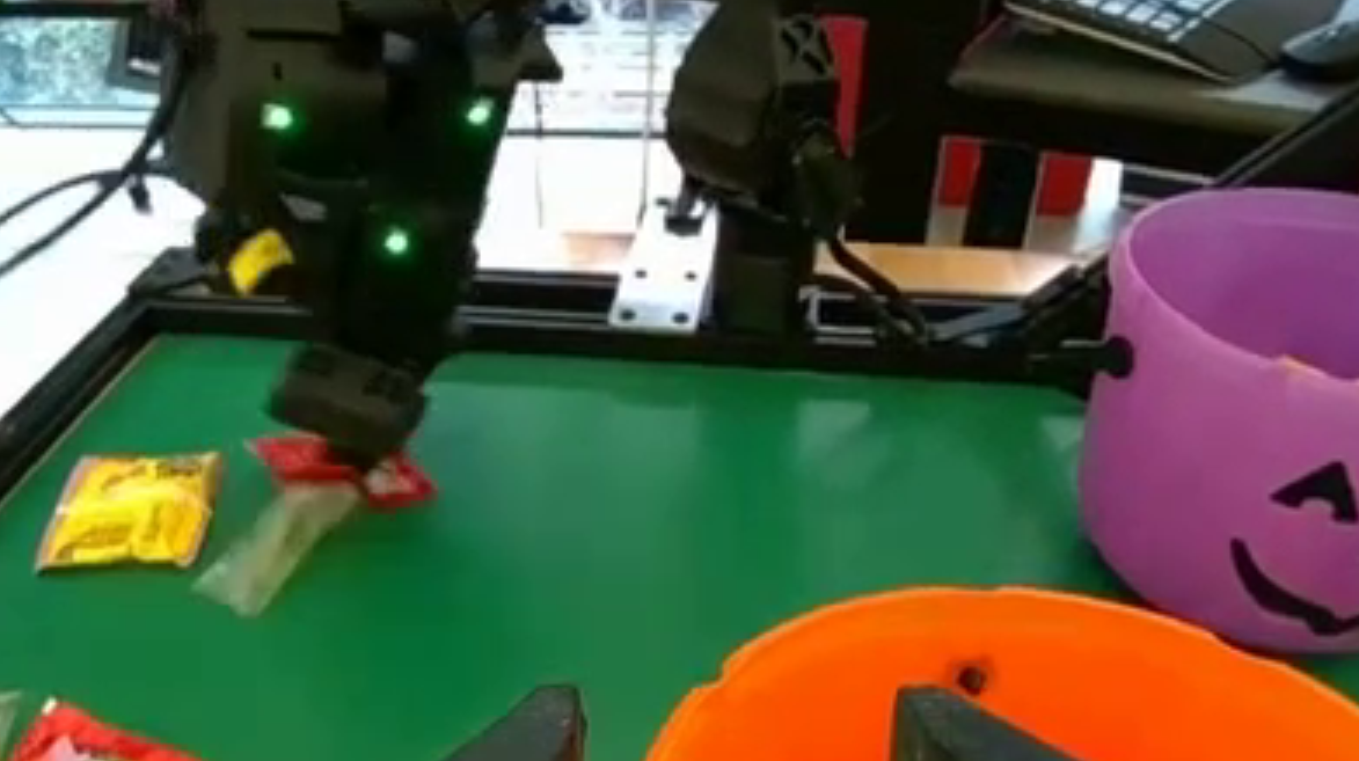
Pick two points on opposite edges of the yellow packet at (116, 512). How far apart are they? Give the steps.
Actual size ≈ 7.6 cm
Opposite edges: (53, 512), (213, 512)
Apparent size = 213 − 53 = 160 px
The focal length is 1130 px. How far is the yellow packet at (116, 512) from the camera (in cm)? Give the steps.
Distance = focal length × actual size ÷ apparent size = 1130 × 7.6 ÷ 160 = 53.7 cm
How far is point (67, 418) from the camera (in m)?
0.591
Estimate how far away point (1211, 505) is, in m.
0.408
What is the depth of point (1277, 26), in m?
0.863
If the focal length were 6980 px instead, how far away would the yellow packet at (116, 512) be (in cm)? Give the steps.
Distance = focal length × actual size ÷ apparent size = 6980 × 7.6 ÷ 160 = 331.6 cm
